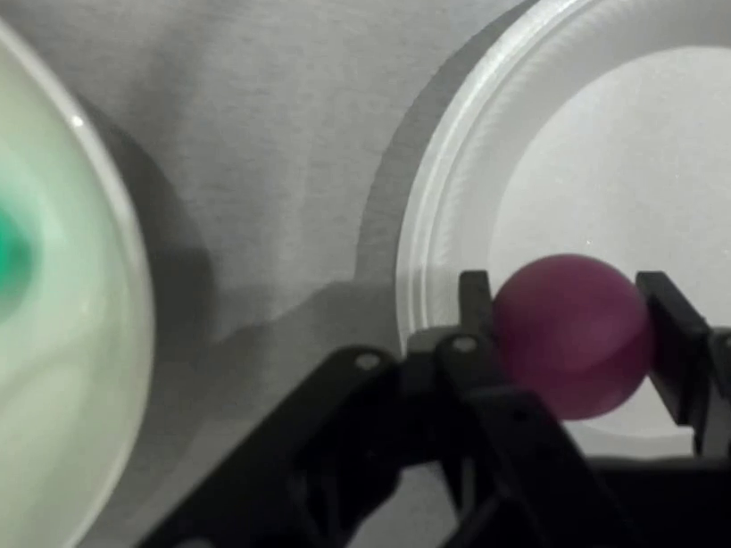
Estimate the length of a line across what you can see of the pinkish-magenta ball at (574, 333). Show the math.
Real span ≈ 3.7 cm
Opposite edges: (509, 278), (638, 386)
Span in pixels = √((638 - 509)² + (386 - 278)²) = 168 px
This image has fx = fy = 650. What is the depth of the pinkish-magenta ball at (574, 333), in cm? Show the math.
Depth = focal length · real span / span in pixels = 650 · 3.7 / 168 = 14.3 cm
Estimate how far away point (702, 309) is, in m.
0.256
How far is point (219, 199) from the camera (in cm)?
20.8
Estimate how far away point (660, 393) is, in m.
0.151
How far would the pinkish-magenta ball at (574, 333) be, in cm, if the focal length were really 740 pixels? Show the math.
Depth = focal length · real span / span in pixels = 740 · 3.7 / 168 = 16.3 cm
